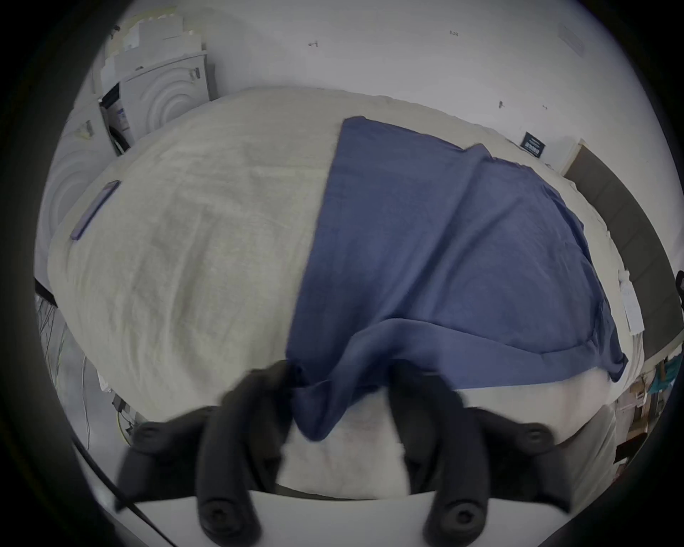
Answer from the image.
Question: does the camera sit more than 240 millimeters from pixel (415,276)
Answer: No.

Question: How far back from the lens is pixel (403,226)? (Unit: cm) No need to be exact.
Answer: Maybe 19 centimeters.

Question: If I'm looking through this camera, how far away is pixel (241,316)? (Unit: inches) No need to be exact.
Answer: It's about 5 inches away.

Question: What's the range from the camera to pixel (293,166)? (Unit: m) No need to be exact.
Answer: About 0.23 meters.

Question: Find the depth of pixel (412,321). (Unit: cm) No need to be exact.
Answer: Depth: 14 centimeters.

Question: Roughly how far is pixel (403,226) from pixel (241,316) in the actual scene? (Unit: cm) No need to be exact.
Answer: Estimated: 17 centimeters.

